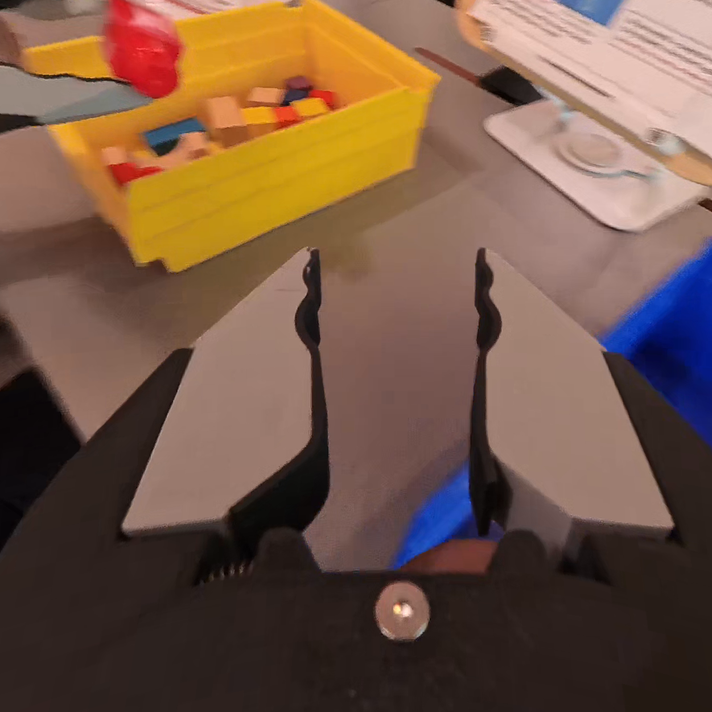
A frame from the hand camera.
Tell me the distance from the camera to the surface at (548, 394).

8.1 cm.

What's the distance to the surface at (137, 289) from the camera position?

38.3 cm.

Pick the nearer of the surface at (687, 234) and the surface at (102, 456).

The surface at (102, 456).

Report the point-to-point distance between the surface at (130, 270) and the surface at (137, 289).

2.3 cm.

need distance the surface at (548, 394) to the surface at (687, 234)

48.1 cm.

